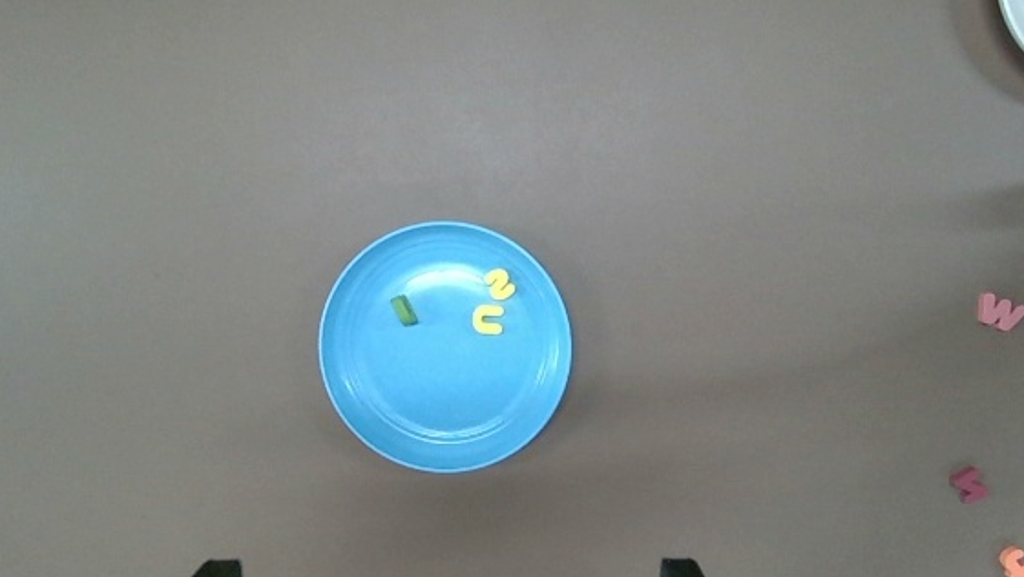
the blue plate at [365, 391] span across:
0.20m
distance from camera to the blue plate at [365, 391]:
0.56m
